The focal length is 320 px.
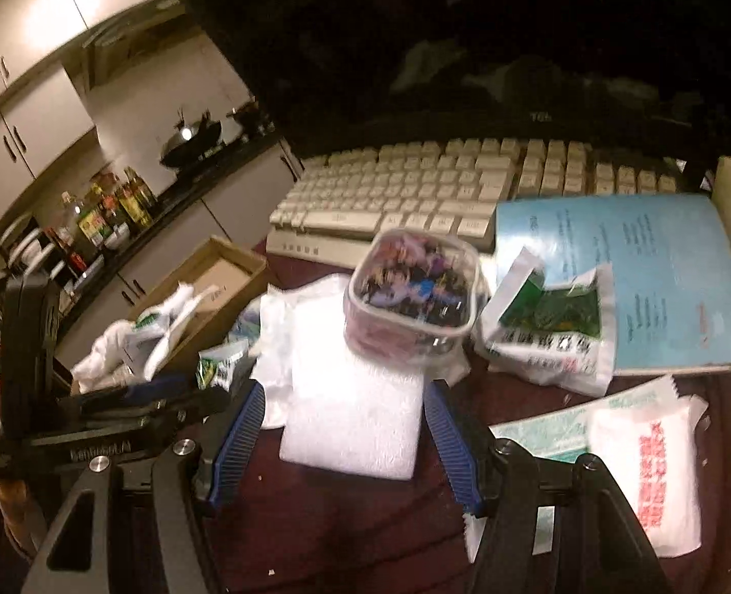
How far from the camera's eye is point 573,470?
0.066 metres

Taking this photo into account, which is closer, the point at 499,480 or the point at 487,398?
the point at 499,480

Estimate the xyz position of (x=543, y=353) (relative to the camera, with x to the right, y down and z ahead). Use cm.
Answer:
(8.8, 2.7, 13.6)

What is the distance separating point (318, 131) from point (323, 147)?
0.027m

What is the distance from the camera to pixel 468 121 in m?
0.250

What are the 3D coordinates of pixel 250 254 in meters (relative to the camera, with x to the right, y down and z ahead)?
(-0.114, -0.042, 0.296)

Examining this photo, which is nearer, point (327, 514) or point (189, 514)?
point (189, 514)

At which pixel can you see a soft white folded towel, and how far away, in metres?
(356, 417), 0.146 metres

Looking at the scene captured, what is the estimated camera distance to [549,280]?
0.157 m

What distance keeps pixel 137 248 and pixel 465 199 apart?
99.5cm

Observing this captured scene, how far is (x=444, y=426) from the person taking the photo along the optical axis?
95mm

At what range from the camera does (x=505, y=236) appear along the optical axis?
185 millimetres

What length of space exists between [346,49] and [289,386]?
0.314 m

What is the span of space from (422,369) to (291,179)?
1.175 m

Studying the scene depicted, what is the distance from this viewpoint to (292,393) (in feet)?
0.590

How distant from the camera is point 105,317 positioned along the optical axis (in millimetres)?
769

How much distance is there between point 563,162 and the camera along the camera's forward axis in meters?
0.198

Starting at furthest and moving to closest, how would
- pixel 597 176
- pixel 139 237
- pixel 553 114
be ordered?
pixel 139 237, pixel 553 114, pixel 597 176
